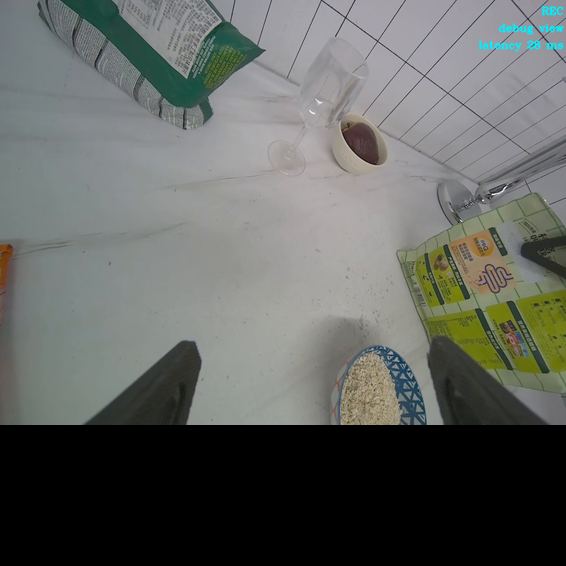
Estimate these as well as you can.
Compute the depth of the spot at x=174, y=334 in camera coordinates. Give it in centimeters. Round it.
24
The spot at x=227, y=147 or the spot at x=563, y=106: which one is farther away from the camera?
spot at x=563, y=106
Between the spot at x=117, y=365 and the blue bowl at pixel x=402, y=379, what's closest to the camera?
spot at x=117, y=365
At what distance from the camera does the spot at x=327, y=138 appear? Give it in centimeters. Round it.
47
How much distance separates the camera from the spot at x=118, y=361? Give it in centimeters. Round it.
22
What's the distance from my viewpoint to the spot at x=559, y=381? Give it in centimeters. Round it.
24
